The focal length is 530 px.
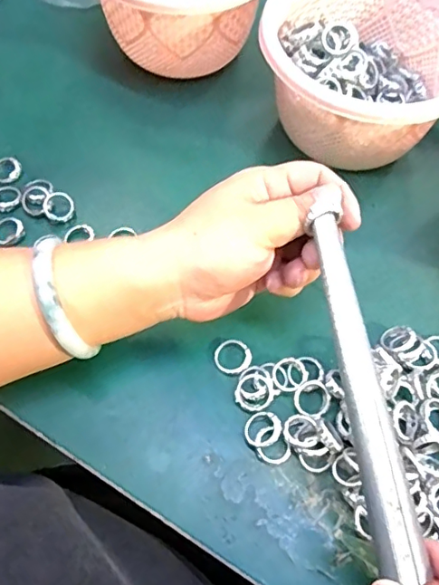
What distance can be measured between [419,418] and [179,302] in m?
0.157

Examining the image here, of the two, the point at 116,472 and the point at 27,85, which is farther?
the point at 27,85

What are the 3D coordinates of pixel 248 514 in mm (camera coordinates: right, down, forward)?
(16, 125, 292)

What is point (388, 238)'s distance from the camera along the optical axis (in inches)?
15.00

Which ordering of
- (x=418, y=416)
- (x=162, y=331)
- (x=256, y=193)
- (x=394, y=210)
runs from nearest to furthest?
(x=256, y=193), (x=418, y=416), (x=162, y=331), (x=394, y=210)

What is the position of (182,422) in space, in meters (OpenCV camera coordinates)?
(-0.022, 0.079, 0.317)

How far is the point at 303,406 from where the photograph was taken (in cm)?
31.8

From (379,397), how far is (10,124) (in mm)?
343

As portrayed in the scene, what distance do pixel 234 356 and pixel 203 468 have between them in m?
0.071

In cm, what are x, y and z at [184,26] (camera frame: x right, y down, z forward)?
(-2.5, -18.9, 38.7)

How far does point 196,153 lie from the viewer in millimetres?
418

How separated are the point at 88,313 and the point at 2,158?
19.5 centimetres

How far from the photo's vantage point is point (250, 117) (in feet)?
1.414

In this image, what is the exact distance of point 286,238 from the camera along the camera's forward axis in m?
0.279

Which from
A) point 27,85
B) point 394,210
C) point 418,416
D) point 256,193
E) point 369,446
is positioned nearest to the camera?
point 369,446

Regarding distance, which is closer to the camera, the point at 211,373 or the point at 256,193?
the point at 256,193

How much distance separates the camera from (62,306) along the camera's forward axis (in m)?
0.267

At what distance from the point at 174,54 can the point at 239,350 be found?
0.781 feet

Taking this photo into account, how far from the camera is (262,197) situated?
279mm

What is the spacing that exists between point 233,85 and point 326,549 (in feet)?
1.171

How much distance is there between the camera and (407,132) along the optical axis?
354 millimetres

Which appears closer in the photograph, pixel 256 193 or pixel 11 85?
pixel 256 193

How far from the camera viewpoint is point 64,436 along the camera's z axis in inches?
12.21
